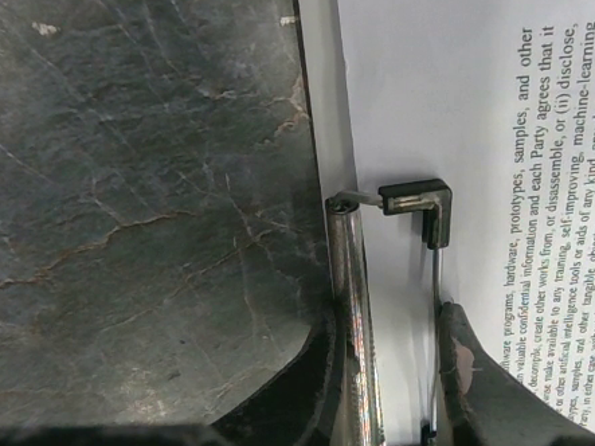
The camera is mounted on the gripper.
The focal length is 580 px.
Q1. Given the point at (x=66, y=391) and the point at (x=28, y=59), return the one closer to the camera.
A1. the point at (x=28, y=59)

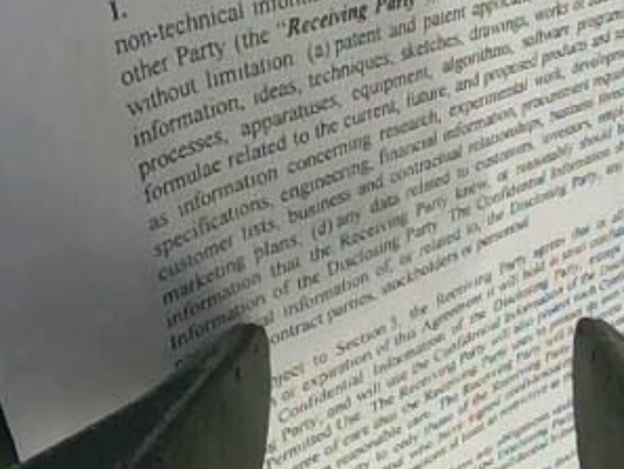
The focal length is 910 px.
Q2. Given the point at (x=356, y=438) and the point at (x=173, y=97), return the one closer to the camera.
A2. the point at (x=173, y=97)

